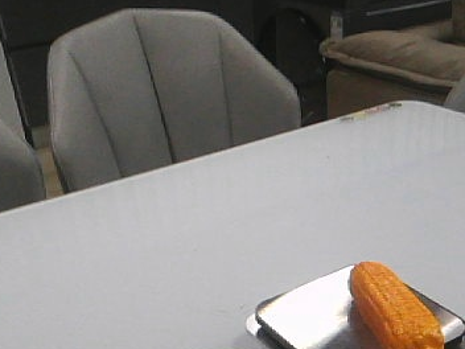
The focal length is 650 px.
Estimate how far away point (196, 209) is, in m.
0.838
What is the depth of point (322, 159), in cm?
96.3
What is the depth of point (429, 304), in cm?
55.8
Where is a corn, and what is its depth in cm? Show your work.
Pixel: (403, 325)
Edges: (372, 332), (418, 298)
Apparent size = √((418 - 372)² + (332 - 298)²) = 57 px
True size ≈ 4.3 cm
Depth = focal length · true size / apparent size = 650 · 4.3 / 57 = 49.0 cm
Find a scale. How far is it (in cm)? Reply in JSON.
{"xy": [309, 325], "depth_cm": 53.6}
